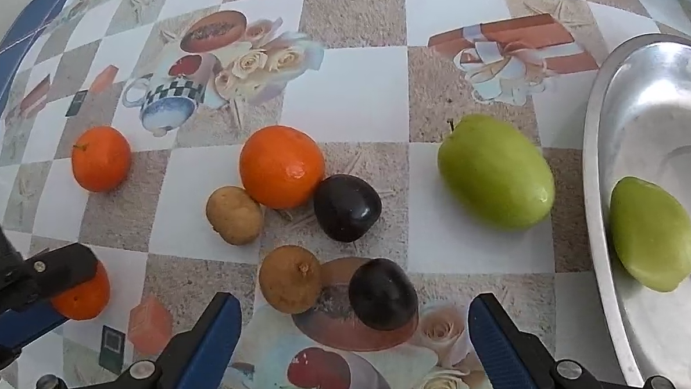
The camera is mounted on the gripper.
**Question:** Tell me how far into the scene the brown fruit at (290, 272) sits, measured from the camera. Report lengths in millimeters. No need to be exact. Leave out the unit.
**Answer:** 130

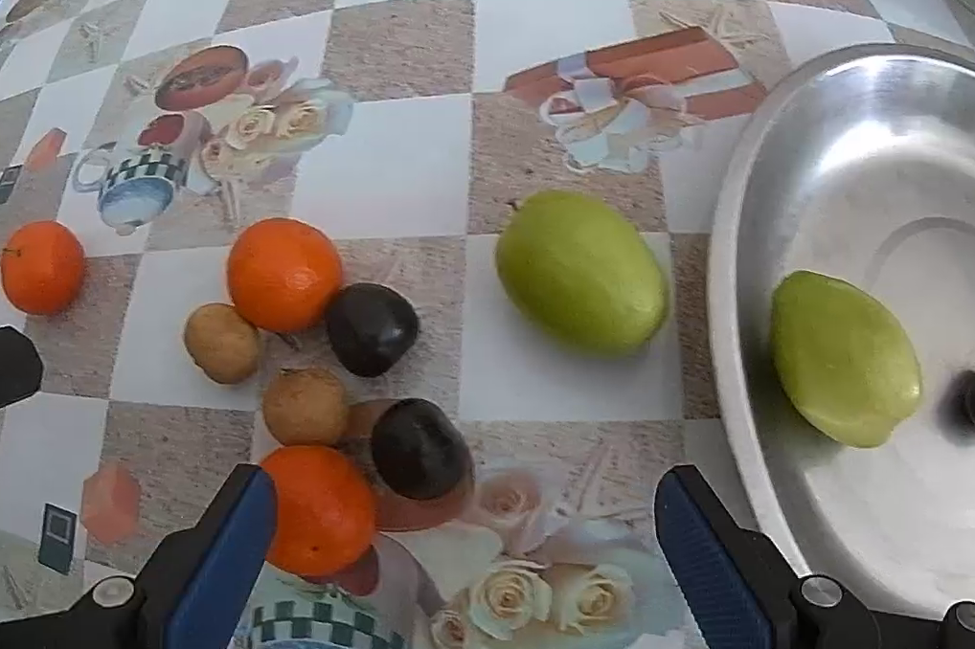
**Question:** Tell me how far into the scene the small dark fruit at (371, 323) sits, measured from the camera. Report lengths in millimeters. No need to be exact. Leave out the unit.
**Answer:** 162

